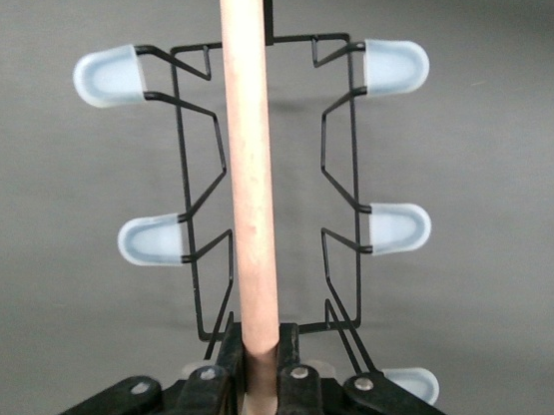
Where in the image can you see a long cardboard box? I can't answer that: there isn't a long cardboard box in the photo.
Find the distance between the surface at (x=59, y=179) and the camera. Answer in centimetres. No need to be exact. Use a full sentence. The surface at (x=59, y=179) lies at roughly 39 cm from the camera.
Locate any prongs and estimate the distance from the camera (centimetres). (x=395, y=227), 16 cm
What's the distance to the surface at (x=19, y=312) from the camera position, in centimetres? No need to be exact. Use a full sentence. From the lens, the surface at (x=19, y=312) is about 39 cm away.
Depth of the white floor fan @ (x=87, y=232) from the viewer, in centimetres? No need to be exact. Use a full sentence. I can't see the white floor fan here.
